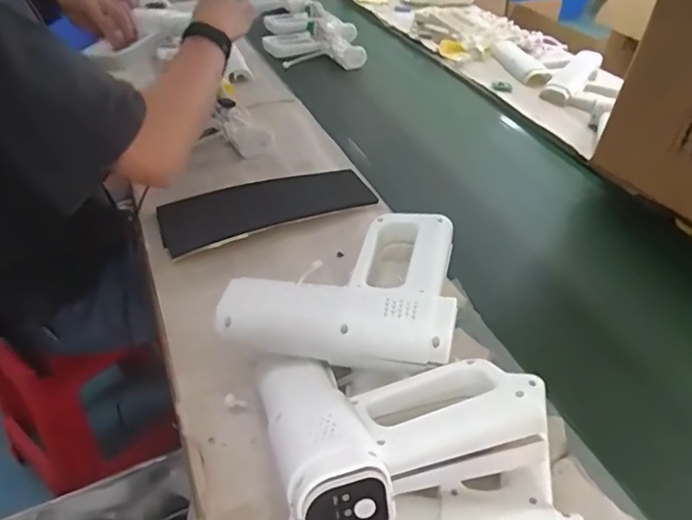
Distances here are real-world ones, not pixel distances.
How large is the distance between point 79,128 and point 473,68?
1078 mm

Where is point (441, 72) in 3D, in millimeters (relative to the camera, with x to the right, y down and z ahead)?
(266, -523, 1478)

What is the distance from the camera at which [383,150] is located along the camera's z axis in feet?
5.787

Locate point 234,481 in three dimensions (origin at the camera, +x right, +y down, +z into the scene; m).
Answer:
(-0.099, 0.196, 0.470)

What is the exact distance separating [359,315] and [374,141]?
135.9cm

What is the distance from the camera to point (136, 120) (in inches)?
23.02

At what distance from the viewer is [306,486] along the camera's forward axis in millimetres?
331

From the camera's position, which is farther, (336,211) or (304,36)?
(304,36)

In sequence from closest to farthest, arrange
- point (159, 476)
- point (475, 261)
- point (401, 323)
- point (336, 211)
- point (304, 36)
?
point (401, 323)
point (336, 211)
point (159, 476)
point (304, 36)
point (475, 261)

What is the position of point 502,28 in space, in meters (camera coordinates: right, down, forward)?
(0.443, -0.657, 1.501)

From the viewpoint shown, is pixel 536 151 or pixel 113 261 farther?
pixel 536 151

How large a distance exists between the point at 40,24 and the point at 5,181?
0.193 m

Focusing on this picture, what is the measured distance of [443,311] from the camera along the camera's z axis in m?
0.449

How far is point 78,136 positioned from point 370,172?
1320 mm

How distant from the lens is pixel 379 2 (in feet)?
6.004

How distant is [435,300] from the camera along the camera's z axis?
0.468 meters

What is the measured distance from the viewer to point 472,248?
196.8 centimetres

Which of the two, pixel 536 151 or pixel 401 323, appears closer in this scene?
pixel 401 323

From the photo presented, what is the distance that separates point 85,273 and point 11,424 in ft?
1.892

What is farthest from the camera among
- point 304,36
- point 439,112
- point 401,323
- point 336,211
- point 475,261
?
point 475,261

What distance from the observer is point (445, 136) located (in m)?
1.777

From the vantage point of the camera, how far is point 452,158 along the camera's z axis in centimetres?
188.6

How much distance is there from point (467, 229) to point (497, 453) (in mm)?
1646
